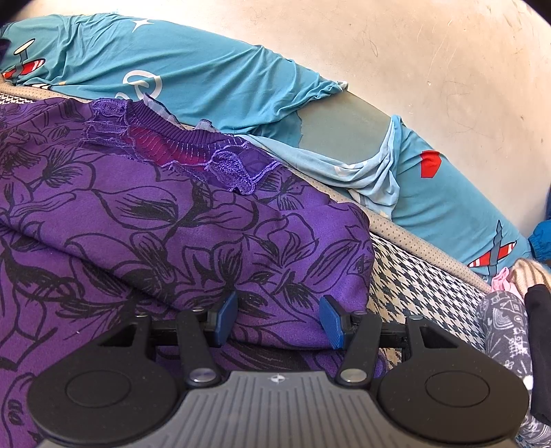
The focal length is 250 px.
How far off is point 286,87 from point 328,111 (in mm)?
69

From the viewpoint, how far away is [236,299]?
0.14 m

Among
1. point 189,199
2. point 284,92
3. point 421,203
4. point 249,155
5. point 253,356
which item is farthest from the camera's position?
point 421,203

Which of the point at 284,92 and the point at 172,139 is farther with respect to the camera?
the point at 284,92

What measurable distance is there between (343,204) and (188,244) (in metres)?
0.15

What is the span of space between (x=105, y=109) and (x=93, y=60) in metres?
0.15

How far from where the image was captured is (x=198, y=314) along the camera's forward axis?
94mm

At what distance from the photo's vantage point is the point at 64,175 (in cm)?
14.7

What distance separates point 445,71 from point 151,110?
1.726ft

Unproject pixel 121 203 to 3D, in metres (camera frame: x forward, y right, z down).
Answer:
(0.160, -0.112, -0.026)

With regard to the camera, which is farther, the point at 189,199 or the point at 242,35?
the point at 242,35

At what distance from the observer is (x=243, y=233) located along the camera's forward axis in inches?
7.94

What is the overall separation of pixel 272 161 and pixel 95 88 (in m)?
0.32

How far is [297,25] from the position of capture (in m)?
0.33

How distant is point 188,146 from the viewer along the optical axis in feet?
0.87

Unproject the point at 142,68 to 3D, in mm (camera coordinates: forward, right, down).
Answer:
(286, -203, -258)

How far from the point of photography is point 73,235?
11.7 cm

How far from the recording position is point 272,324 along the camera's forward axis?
0.492 ft

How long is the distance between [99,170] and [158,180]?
2.16 inches

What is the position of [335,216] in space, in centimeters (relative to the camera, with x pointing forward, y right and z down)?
(23.2, 5.4, -2.0)

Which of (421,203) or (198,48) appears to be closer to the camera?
(198,48)

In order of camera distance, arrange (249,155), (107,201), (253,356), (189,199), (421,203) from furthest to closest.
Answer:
(421,203)
(249,155)
(189,199)
(107,201)
(253,356)

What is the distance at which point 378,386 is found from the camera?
0.169 ft
